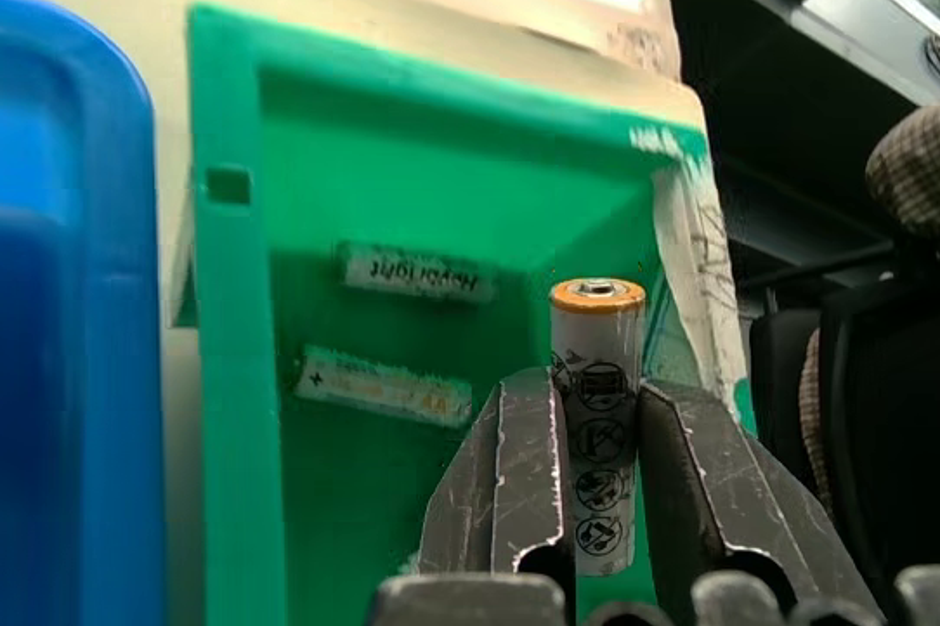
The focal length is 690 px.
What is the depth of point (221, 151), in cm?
11.8
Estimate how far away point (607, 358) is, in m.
0.098
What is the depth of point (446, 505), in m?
0.068
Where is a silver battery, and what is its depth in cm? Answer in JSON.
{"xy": [595, 313], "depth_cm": 9.6}
